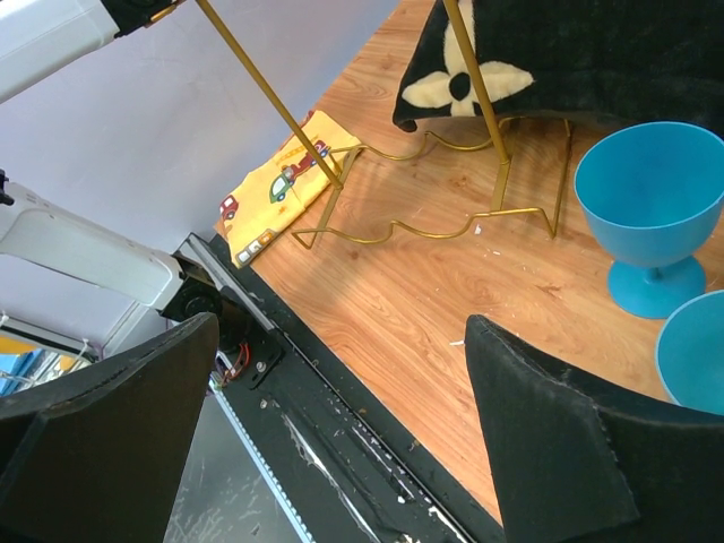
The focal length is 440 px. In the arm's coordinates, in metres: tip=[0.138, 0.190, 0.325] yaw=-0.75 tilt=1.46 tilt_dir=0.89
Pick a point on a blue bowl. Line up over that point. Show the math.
Blue bowl: pixel (649, 181)
Going straight down, the gripper lands at: (537, 462)
Error right in the picture ≈ 0.139 m
Error up in the picture ≈ 0.163 m
Picture right, in the arm's axes = (cos(yaw), sin(yaw)) = (cos(-0.75), sin(-0.75)) = (0.732, -0.682)
Picture up, in the arm's axes = (-sin(yaw), cos(yaw)) = (0.682, 0.732)
Move = error right × picture right + error up × picture up = 0.139 × (0.732, -0.682) + 0.163 × (0.682, 0.732) = (0.213, 0.025) m
New position = tip + move = (0.138, 0.190) + (0.213, 0.025) = (0.351, 0.215) m
Distance to move = √(0.213² + 0.025²) = 0.214 m
Lined up before moving (within 0.02 m)? 0.214 ≥ 0.02, so no
